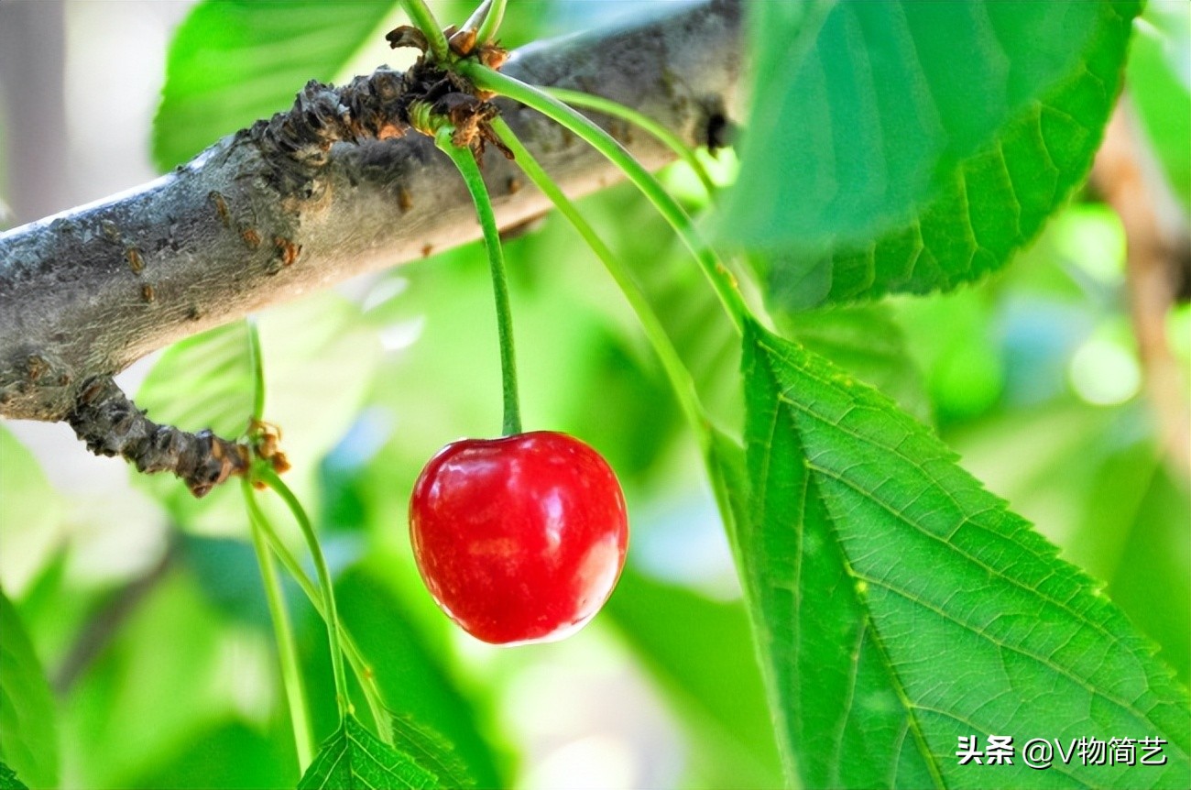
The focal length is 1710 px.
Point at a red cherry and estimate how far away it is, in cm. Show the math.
Pixel: (519, 534)
Opposite edges: (409, 500), (622, 565)
Span in pixels = √((622 − 409)² + (565 − 500)²) = 223 px
Real span ≈ 2.2 cm
Depth = focal length × real span / span in pixels = 1710 × 2.2 / 223 = 16.9 cm
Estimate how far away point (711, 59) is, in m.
0.206
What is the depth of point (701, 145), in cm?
20.9
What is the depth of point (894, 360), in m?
0.225
